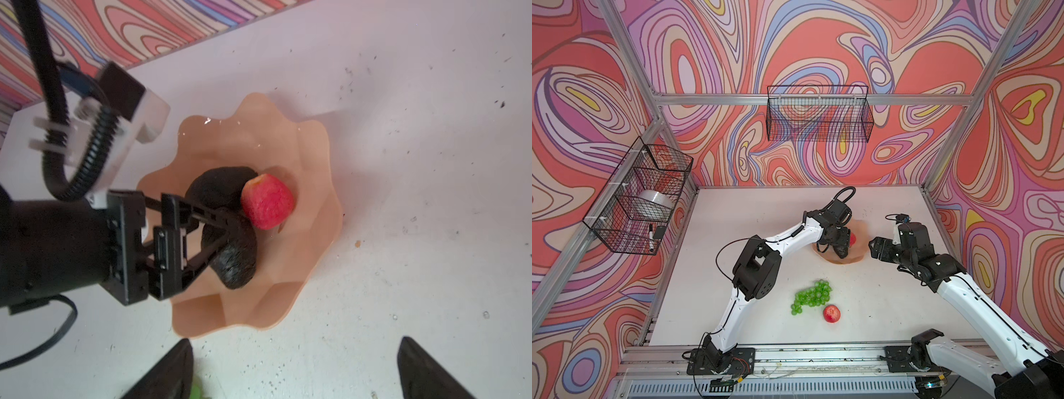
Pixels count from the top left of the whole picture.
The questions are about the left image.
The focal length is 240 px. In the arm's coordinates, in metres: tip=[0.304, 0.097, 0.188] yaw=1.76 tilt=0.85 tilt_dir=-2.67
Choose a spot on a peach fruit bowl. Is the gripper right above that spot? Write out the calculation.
Peach fruit bowl: at (296, 149)
Where the gripper would land: (341, 319)
Gap right in the picture: about -0.035 m
Gap up in the picture: about 0.175 m
Picture right, in the arm's axes = (cos(yaw), sin(yaw)) = (cos(1.76), sin(1.76)) = (-0.188, 0.982)
Picture up, in the arm's axes = (-sin(yaw), cos(yaw)) = (-0.982, -0.188)
Move = gap right * picture right + gap up * picture up = -0.035 * (-0.188, 0.982) + 0.175 * (-0.982, -0.188) = (-0.165, -0.067) m
New position = tip + move = (0.304, 0.097) + (-0.165, -0.067) = (0.139, 0.030) m
Length of the move = sqrt((-0.165)^2 + (-0.067)^2) = 0.178 m
Lined up (within 0.02 m)? 0.178 >= 0.02, so no
